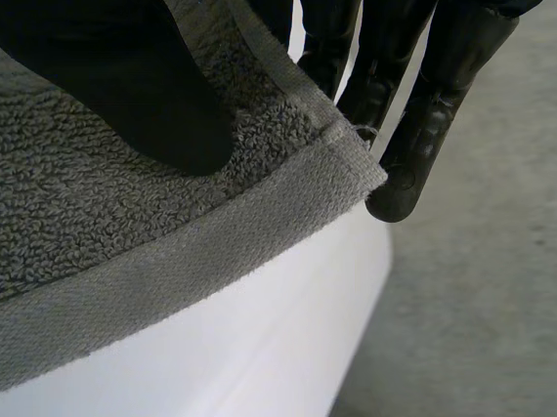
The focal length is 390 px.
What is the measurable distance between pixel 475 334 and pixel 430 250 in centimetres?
16.3

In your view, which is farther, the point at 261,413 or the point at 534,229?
the point at 534,229

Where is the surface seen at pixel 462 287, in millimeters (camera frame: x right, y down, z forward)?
(294, 127, 615)

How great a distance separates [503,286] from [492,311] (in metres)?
0.048

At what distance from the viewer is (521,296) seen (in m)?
0.581

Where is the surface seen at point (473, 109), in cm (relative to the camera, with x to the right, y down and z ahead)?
(26.5, -13.4, 52.6)

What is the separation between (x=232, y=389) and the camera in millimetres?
283

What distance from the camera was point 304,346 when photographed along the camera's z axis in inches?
15.11

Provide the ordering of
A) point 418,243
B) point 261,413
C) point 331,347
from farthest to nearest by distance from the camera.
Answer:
point 418,243 → point 331,347 → point 261,413

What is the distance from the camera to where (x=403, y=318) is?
2.238ft

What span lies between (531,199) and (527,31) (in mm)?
218

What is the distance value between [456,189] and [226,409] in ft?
1.496

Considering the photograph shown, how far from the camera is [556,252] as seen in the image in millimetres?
540

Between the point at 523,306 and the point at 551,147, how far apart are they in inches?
9.54

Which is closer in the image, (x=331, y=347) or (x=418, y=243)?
(x=331, y=347)

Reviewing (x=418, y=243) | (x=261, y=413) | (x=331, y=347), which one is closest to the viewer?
(x=261, y=413)

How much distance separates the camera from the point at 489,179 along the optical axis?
548mm

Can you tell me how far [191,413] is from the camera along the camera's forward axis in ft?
0.813

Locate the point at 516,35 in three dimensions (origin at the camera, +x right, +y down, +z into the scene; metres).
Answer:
(0.295, -0.215, 0.479)

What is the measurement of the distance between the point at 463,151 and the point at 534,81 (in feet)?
0.385

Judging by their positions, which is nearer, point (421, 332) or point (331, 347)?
point (331, 347)

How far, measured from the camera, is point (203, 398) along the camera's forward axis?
0.846 ft

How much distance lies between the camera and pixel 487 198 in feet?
1.827
